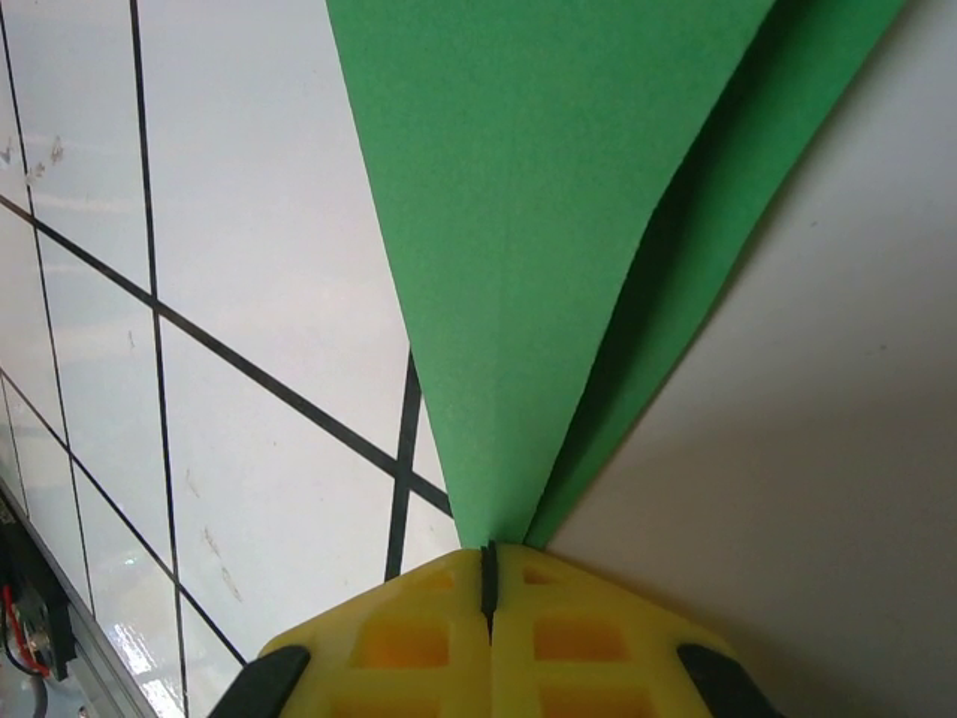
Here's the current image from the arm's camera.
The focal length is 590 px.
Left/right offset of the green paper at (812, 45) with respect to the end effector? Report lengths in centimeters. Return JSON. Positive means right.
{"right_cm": 2.8}
